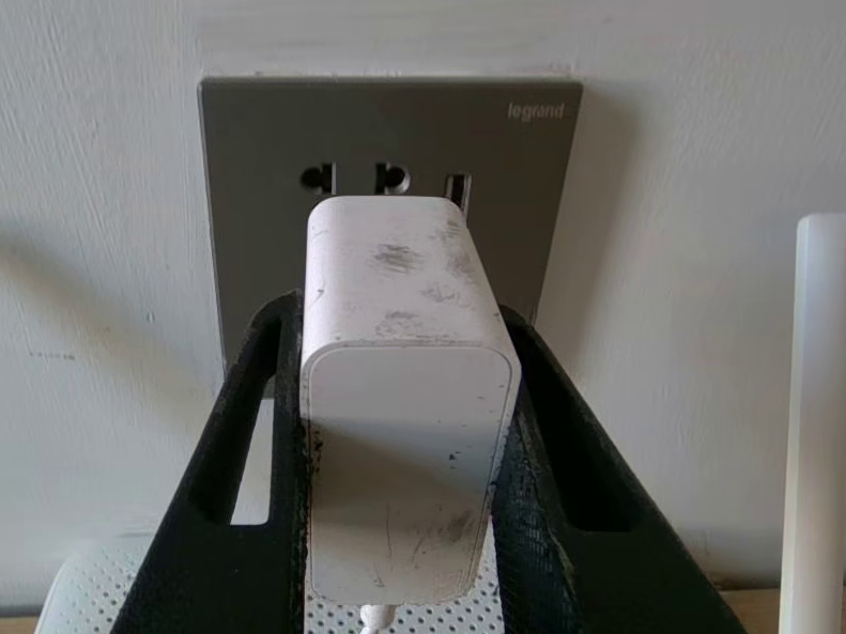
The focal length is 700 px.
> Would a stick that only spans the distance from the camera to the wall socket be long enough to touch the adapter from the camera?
Yes
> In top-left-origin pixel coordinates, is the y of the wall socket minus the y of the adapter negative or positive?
Negative
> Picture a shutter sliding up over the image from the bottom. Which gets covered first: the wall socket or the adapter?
The adapter
